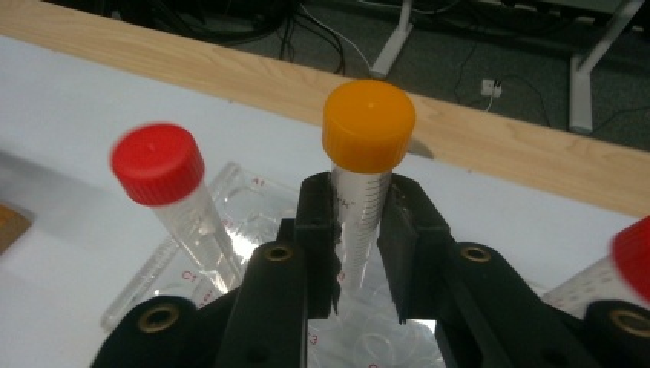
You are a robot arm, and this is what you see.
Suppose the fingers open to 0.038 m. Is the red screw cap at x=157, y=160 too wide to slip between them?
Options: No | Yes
No
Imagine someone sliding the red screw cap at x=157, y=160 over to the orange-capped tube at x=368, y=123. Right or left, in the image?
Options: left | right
right
